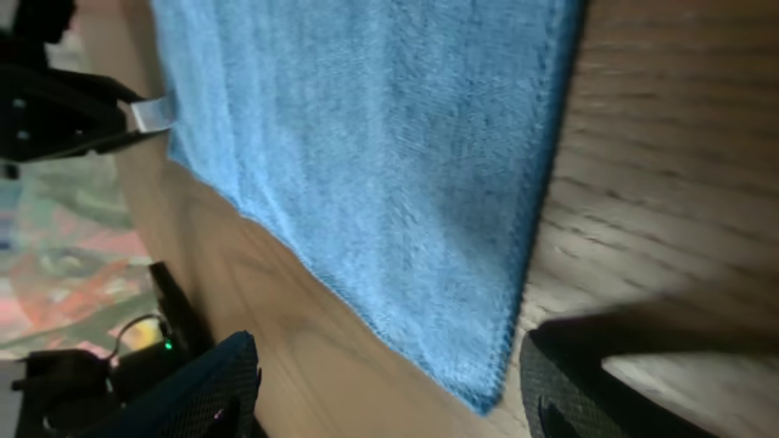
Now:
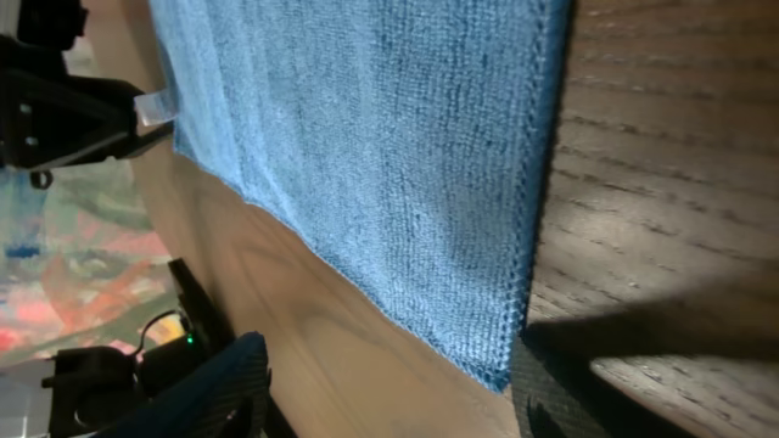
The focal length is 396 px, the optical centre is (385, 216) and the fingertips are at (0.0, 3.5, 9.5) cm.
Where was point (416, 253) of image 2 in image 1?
[412, 282]
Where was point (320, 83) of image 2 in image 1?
[329, 115]
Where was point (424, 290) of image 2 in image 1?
[418, 316]
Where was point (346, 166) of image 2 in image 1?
[348, 194]
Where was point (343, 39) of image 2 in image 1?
[356, 80]
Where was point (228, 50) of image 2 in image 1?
[236, 71]
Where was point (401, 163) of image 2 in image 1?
[403, 200]
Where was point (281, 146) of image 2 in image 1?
[284, 167]
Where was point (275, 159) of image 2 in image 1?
[276, 179]
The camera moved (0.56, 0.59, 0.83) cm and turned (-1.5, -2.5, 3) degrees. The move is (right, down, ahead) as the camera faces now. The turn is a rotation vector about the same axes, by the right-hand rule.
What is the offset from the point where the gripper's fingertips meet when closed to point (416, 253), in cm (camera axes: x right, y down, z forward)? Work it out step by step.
Same point in image 1: (412, 282)
Lens distortion: small
With the camera's turn undone = (412, 282) rotated by (1.5, 2.5, -3) degrees = (432, 270)
Parallax in y = 270 - 253 = 17 px
Pixels from centre = 270 - 216 = 54 px
Depth = (focal length * move down - pixels from centre * move ahead) / parallax = (396 * 0.59 - 54 * 0.83) / 17 = (233.64 - 44.82) / 17 = 188.82 / 17 = 11.1 cm
Right of the camera = (x - centre x) * depth / focal length = (416 - 385) * 11.1 / 396 = 0.9 cm
Down from the camera = (y - centre y) * depth / focal length = (253 - 216) * 11.1 / 396 = 1.0 cm
From the fingertips = (right, down, depth) - fingertips = (0.9, 1.0, 11.1) - (0.0, 3.5, 9.5) = (0.9, -2.5, 1.6) cm
Would the fingertips close on that exact spot? no
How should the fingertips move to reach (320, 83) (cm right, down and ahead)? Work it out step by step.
Same point in image 1: (329, 115)
Lens distortion: small
With the camera's turn undone = (329, 115) rotated by (1.5, 2.5, -3) degrees = (341, 107)
Parallax in y = 107 - 83 = 24 px
Pixels from centre = 107 - 216 = -109 px
Depth = (focal length * move down - pixels from centre * move ahead) / parallax = (396 * 0.59 - (-109) * 0.83) / 24 = (233.64 - (-90.47)) / 24 = 324.11 / 24 = 13.5 cm
Right of the camera = (x - centre x) * depth / focal length = (320 - 385) * 13.5 / 396 = -2.2 cm
Down from the camera = (y - centre y) * depth / focal length = (83 - 216) * 13.5 / 396 = -4.5 cm
From the fingertips = (right, down, depth) - fingertips = (-2.2, -4.5, 13.5) - (0.0, 3.5, 9.5) = (-2.2, -8.0, 4.0) cm
Would the fingertips close on that exact spot? no
